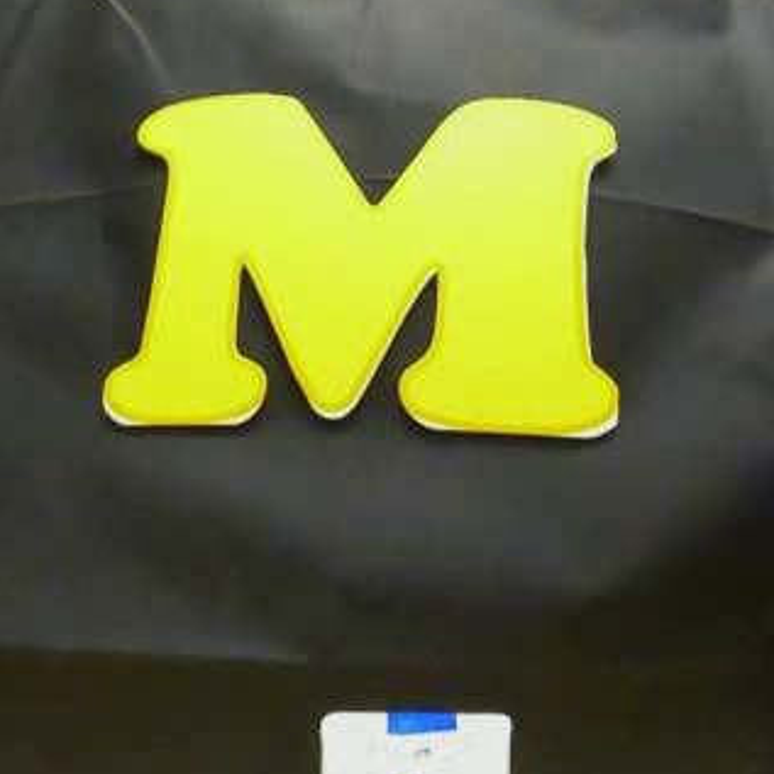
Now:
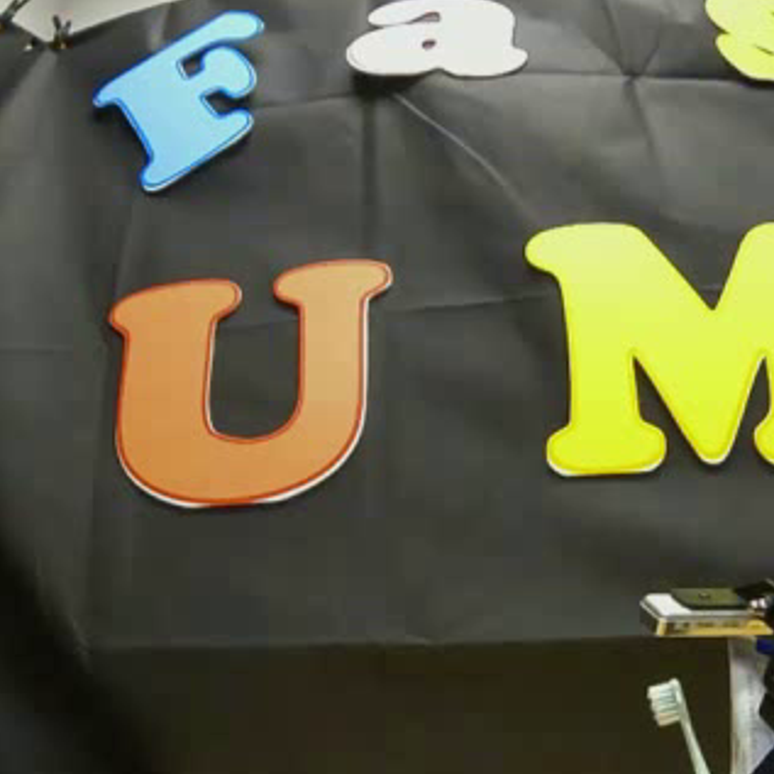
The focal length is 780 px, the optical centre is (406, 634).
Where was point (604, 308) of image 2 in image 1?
[217, 200]
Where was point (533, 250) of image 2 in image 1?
[149, 127]
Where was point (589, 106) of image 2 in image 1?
out of view
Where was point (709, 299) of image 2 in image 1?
[373, 191]
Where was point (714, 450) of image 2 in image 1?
[336, 399]
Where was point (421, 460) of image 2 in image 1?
out of view
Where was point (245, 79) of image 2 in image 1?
out of view
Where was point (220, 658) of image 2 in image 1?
out of view
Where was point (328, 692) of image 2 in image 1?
out of view
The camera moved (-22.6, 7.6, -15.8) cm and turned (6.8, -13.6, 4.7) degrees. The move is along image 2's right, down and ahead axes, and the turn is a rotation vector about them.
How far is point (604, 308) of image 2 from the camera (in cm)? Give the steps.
In image 1: (217, 200)
Lens distortion: too large to triangulate
Depth ≈ 66.6 cm
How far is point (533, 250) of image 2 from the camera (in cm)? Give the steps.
In image 1: (149, 127)
Lens distortion: too large to triangulate
Depth ≈ 67.4 cm
